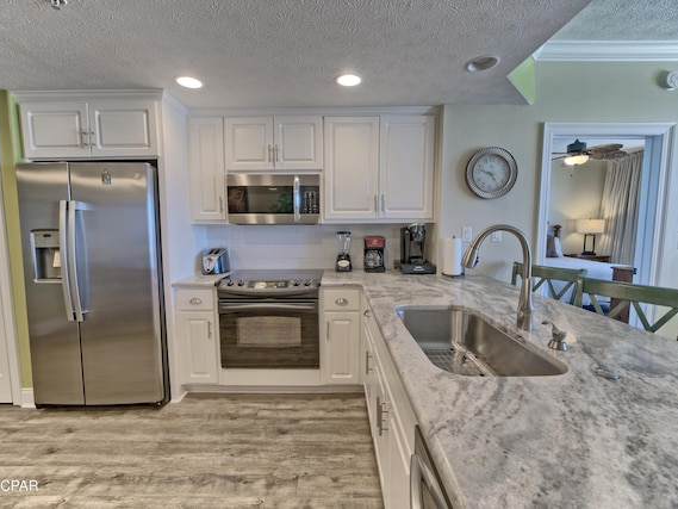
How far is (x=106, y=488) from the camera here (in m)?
1.55

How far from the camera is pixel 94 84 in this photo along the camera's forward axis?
200 cm

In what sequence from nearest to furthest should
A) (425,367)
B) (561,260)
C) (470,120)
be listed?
(425,367) < (470,120) < (561,260)

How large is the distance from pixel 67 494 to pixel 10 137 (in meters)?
2.38

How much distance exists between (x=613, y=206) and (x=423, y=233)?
4.25m

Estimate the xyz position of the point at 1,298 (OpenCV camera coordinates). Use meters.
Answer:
(-2.54, 0.33, 2.20)

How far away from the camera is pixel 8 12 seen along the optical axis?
1.29 metres

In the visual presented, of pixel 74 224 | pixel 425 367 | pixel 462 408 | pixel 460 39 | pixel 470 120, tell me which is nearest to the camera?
pixel 462 408

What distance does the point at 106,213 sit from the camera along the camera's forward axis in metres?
2.04

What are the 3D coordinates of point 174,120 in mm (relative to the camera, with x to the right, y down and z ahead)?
(-1274, -1031, 2286)

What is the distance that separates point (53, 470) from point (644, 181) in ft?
15.3

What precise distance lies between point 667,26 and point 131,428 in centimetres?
461

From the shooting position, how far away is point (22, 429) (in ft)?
6.49

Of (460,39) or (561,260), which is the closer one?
(460,39)

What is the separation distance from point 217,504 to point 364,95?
267 cm

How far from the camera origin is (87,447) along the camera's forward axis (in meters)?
1.82

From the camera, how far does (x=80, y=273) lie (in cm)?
202

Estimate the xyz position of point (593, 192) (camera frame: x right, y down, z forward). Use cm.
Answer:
(434, -105, 517)

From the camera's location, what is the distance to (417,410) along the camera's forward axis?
711 millimetres

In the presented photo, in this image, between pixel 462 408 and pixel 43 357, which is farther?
pixel 43 357

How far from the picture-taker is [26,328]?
2.23 meters

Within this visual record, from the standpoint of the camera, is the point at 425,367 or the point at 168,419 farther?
the point at 168,419

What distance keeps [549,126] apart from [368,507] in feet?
9.55
